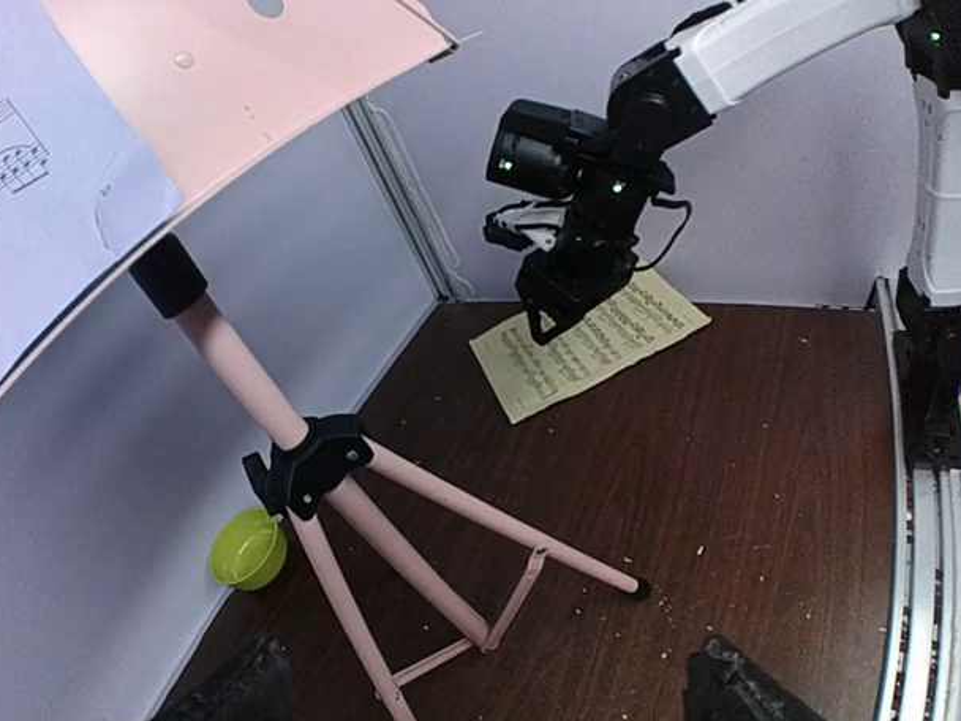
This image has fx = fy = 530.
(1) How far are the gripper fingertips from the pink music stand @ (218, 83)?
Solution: 0.202 meters away.
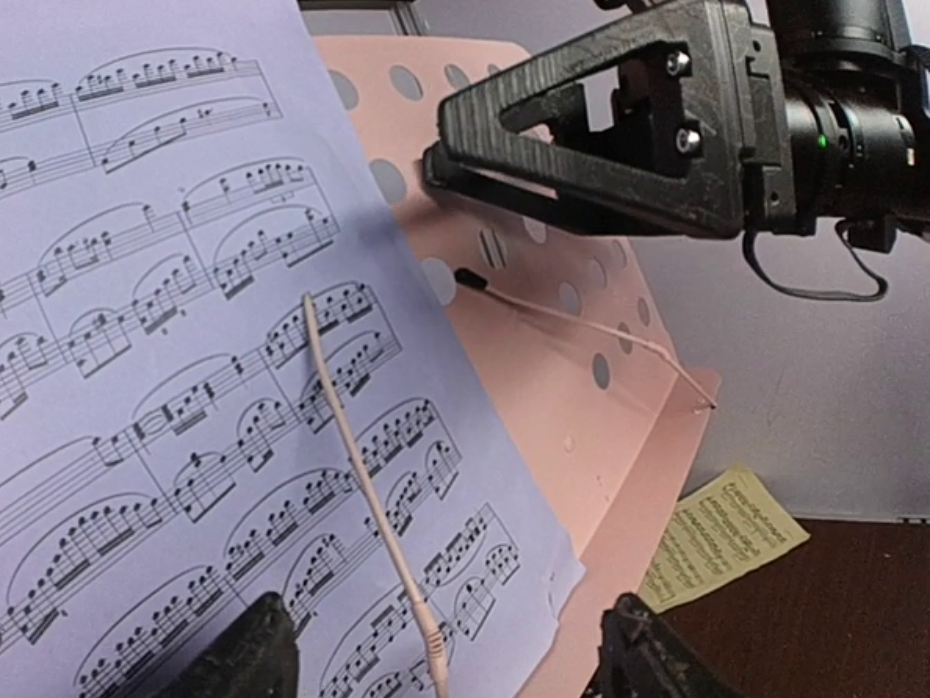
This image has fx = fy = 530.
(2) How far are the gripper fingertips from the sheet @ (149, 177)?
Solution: 0.139 meters away.
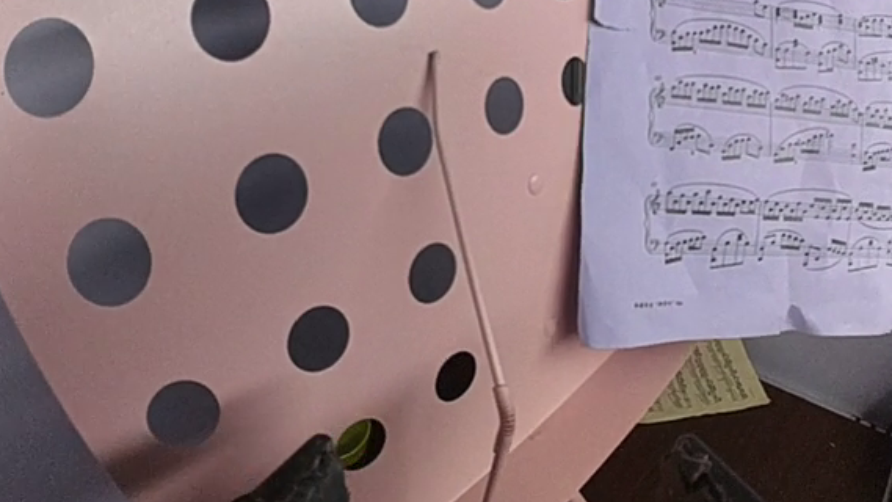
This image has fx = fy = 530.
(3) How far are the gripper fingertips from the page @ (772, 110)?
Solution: 0.194 meters away.
